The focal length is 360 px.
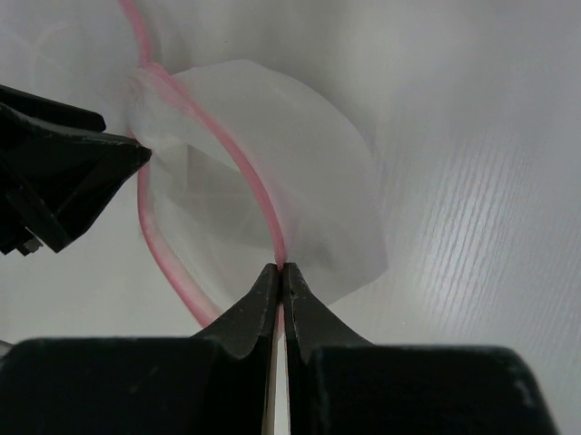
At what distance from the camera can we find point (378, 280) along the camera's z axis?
0.252 m

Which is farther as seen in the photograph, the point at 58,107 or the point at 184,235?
the point at 184,235

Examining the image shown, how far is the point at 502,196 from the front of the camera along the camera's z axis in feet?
0.730

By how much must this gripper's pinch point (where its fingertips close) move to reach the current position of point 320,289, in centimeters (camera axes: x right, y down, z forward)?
(2.6, 3.1, 11.5)

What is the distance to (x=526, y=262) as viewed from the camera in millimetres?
226

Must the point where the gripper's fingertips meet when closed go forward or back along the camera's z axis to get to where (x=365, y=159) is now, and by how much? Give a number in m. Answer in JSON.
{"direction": "forward", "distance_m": 0.089}

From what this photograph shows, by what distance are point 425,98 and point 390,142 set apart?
34mm

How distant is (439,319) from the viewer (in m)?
0.246

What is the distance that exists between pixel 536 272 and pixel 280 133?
0.629ft

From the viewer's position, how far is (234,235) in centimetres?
27.5

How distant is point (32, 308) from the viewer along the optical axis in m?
0.340

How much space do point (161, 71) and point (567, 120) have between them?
0.269 metres

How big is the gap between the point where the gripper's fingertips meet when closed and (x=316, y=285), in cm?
12.0

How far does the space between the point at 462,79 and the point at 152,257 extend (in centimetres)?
26.2

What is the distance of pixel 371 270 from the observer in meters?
0.252

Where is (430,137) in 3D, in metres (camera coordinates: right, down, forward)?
(0.090, -0.053, 0.227)

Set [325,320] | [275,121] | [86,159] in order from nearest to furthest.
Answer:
[325,320] → [86,159] → [275,121]

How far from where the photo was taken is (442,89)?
0.722ft

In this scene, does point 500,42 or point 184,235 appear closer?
point 500,42

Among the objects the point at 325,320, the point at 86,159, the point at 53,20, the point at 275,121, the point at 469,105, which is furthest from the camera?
the point at 53,20

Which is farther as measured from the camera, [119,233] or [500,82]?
[119,233]

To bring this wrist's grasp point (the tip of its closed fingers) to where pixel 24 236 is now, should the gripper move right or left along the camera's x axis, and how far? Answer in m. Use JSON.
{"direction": "left", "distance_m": 0.133}

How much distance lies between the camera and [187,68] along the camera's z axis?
0.258m

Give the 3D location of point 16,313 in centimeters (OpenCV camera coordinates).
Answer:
(-27.0, 9.1, 34.6)

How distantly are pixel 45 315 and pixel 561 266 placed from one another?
427mm

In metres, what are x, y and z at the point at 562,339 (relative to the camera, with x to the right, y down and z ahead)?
(0.178, 0.078, 0.230)

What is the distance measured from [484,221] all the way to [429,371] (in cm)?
22.6
